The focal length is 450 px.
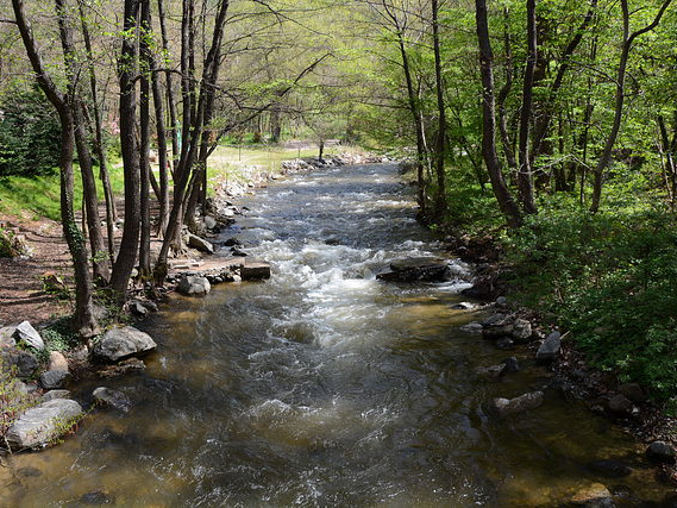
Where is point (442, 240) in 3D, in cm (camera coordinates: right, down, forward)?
(325, -41, 1420)

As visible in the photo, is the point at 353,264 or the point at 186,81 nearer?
the point at 186,81

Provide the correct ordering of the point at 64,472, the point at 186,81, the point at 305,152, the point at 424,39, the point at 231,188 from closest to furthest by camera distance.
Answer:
the point at 64,472 < the point at 186,81 < the point at 424,39 < the point at 231,188 < the point at 305,152

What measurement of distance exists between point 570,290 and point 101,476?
6789mm

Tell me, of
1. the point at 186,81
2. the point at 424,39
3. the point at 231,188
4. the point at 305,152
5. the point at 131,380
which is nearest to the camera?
the point at 131,380

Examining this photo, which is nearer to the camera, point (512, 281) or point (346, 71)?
point (512, 281)

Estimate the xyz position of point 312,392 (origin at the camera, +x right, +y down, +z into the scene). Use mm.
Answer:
(-380, 1990, 6461)

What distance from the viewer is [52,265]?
9786 millimetres

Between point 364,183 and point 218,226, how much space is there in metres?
12.9

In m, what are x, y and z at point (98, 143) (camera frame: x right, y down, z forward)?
(-4.83, -2.22, 8.87)

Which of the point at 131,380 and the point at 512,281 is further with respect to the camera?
the point at 512,281

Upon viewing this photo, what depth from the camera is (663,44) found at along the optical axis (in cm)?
841

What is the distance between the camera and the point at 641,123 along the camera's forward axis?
10.4 m

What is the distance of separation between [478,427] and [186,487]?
3.45 metres

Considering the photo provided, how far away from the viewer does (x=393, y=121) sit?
645 inches

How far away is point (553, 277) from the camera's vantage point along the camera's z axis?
23.7 feet

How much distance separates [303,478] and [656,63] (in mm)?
10334

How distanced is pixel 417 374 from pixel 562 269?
2784mm

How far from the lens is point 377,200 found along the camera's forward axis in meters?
21.8

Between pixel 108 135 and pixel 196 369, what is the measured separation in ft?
31.7

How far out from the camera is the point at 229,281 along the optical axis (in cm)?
1121

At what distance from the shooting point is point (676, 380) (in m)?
4.77

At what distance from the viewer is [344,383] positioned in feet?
21.9
